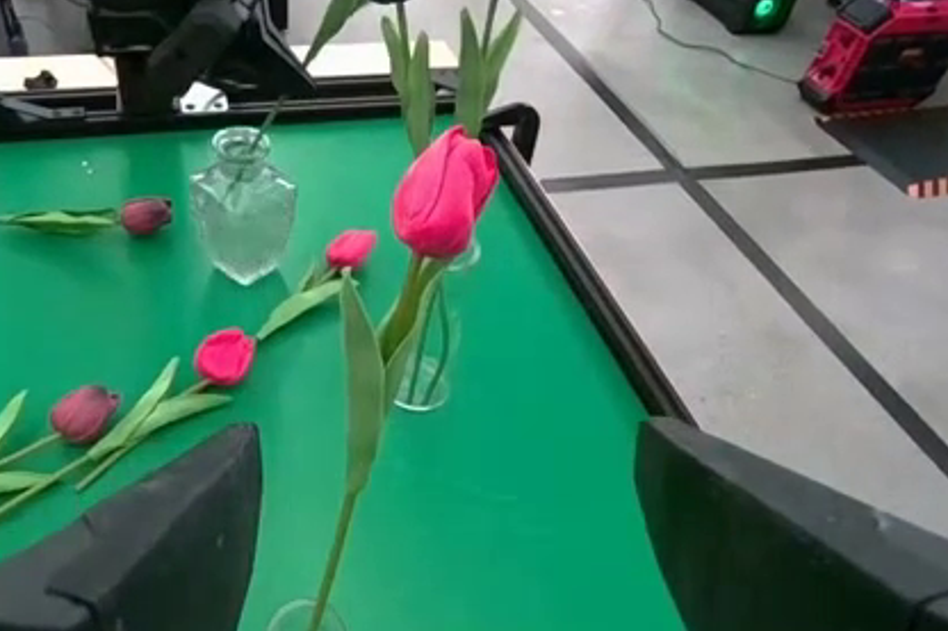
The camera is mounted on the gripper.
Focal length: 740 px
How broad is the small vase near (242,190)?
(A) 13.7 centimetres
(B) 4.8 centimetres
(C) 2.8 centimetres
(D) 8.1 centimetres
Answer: D
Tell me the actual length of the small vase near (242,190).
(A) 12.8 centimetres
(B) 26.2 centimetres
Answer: A
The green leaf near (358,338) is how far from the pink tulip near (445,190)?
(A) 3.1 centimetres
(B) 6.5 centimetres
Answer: B
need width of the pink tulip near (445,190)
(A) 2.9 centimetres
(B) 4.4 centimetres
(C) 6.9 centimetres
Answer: A
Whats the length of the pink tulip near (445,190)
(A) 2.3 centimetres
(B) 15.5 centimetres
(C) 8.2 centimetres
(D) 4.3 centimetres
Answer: D
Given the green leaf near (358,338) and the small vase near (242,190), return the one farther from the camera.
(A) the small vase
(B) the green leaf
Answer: A
